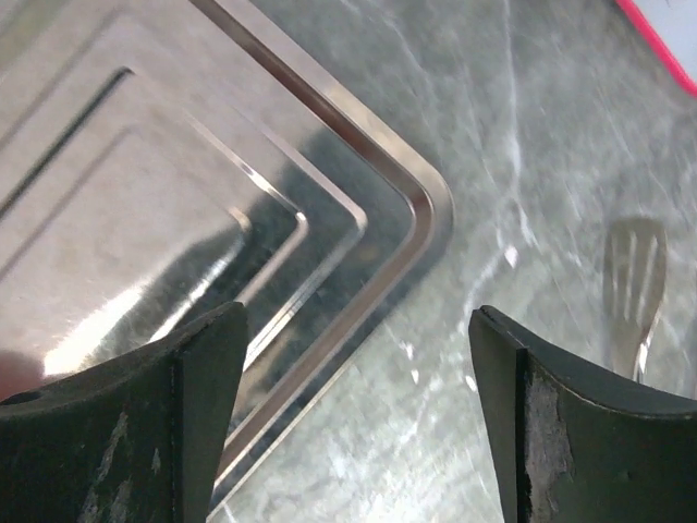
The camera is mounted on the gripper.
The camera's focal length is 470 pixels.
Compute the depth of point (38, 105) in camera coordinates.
26 cm.
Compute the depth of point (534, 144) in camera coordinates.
25 cm.
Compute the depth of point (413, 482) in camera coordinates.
27 cm.
